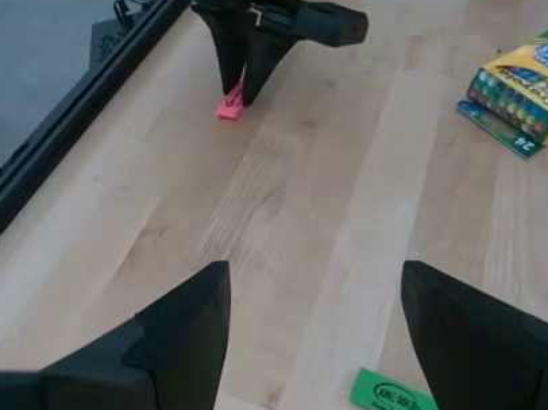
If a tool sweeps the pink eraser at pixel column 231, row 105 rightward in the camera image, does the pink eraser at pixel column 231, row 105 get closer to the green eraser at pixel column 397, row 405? Yes.
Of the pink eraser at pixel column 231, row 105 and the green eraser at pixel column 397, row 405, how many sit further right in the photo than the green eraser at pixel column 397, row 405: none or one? None.
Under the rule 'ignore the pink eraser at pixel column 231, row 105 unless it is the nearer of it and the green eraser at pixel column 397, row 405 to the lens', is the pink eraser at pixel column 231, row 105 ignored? Yes.
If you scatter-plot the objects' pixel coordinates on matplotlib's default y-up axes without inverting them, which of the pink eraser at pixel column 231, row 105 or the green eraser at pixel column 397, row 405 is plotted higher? The green eraser.
